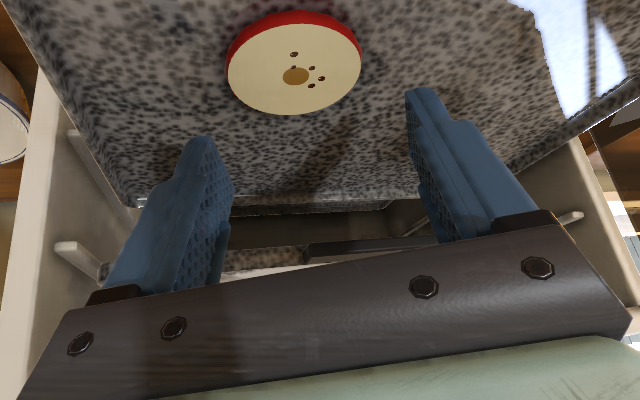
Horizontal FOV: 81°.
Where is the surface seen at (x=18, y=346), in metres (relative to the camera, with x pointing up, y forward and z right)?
(-0.056, 0.145, -0.116)

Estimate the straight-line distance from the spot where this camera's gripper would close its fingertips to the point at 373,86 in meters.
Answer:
0.05

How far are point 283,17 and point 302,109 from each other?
0.05 meters

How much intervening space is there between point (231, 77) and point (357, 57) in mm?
51

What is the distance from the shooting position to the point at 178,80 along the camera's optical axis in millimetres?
160

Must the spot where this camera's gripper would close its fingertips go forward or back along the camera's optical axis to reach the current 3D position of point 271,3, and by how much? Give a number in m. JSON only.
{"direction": "back", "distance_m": 0.021}

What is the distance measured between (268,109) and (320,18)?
53 millimetres

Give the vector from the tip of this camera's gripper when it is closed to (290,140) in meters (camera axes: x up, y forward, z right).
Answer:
(0.012, 0.067, -0.014)

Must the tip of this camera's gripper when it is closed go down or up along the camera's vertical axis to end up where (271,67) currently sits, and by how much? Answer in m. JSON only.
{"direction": "up", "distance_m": 0.030}

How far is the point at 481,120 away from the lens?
0.23 metres

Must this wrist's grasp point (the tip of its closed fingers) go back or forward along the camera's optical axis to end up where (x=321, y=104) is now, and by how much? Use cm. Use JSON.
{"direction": "forward", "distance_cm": 2.6}

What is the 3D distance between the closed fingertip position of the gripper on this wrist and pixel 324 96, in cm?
3.3

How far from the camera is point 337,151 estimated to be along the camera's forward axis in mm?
239

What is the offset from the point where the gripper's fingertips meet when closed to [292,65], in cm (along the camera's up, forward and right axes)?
(3.1, -0.1, -0.8)

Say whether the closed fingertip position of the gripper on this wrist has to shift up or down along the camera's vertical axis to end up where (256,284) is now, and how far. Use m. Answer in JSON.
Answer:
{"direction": "down", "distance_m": 0.038}

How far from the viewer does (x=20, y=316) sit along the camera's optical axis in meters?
0.15

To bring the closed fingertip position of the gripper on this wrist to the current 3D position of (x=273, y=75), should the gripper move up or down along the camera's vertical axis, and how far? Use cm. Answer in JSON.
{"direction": "up", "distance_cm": 2.8}

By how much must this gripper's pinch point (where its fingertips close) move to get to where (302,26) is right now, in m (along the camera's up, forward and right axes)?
(0.039, -0.019, -0.003)

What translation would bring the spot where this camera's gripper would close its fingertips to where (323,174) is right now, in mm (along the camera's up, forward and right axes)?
(-4, 117, 5)

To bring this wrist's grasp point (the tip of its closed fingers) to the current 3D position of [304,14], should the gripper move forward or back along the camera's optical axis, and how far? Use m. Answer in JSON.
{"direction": "back", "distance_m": 0.020}
